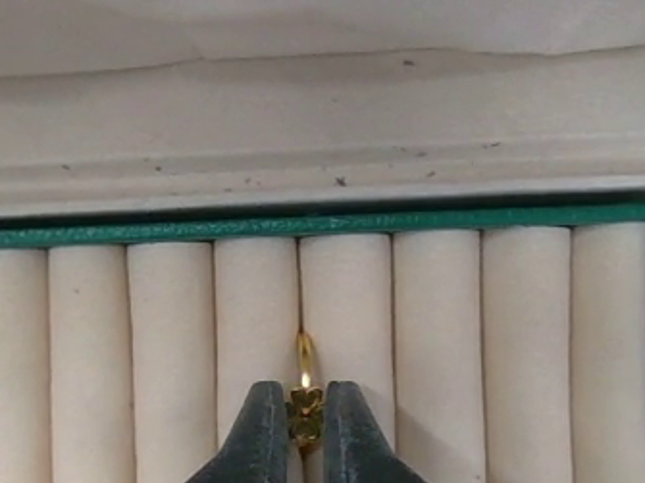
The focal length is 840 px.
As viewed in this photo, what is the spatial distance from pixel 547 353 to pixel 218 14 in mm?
80

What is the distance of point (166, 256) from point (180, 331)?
0.01m

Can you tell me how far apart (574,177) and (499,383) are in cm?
3.8

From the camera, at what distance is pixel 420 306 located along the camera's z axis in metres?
0.15

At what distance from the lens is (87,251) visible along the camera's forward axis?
0.498 ft

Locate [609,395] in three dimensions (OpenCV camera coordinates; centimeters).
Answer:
(5.1, 2.7, 14.7)

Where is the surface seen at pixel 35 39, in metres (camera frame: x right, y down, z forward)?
(-0.044, -0.031, 0.131)

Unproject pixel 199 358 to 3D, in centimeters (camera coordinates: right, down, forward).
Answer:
(-2.2, 2.1, 15.1)

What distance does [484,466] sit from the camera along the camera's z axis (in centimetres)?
14.8

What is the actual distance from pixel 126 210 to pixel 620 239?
0.09 m

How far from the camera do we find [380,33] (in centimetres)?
13.5

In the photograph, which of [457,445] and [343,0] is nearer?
[343,0]

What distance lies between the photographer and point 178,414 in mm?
150

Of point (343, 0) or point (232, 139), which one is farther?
point (232, 139)

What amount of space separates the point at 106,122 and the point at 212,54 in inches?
0.89

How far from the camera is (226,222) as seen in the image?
0.15 metres

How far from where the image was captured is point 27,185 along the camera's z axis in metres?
0.15

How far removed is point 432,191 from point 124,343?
62 mm

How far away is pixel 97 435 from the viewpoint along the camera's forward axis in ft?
0.49

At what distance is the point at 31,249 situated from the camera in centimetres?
15.3
